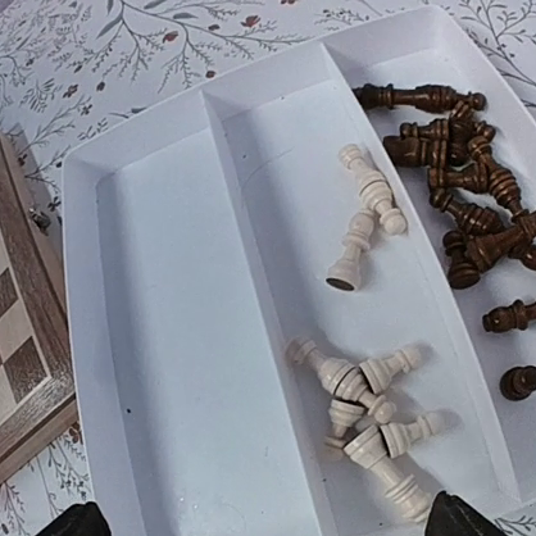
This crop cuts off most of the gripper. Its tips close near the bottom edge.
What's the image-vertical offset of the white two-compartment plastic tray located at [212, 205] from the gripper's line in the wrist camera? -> Up by 32 mm
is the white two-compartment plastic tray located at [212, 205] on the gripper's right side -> Nope
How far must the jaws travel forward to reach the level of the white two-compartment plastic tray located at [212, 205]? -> 194 mm
